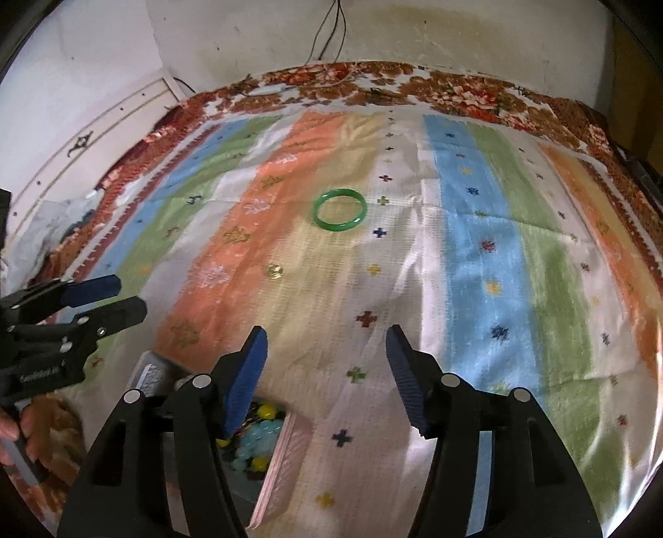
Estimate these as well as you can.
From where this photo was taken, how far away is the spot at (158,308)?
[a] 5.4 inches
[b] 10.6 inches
b
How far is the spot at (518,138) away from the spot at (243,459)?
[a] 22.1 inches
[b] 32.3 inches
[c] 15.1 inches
b
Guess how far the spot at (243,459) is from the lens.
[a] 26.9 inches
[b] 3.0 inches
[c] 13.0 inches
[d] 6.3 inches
d
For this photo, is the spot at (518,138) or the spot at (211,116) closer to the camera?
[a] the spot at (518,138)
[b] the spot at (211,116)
a
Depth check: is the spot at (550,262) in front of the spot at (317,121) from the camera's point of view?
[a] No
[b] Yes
b
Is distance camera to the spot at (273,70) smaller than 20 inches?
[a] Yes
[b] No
b
